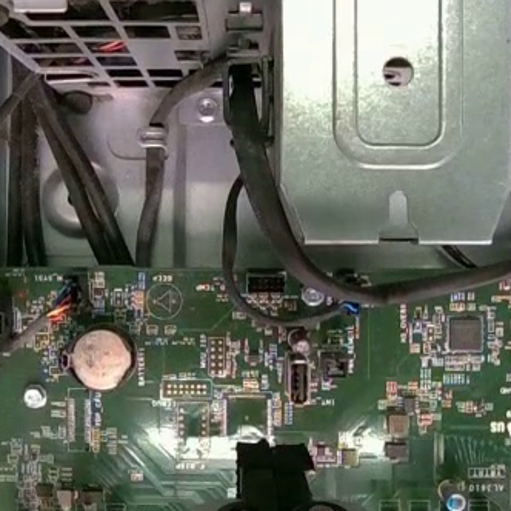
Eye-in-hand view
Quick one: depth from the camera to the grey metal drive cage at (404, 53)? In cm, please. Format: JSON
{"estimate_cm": 12.5}

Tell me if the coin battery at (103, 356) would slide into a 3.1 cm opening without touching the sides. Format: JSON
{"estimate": true}

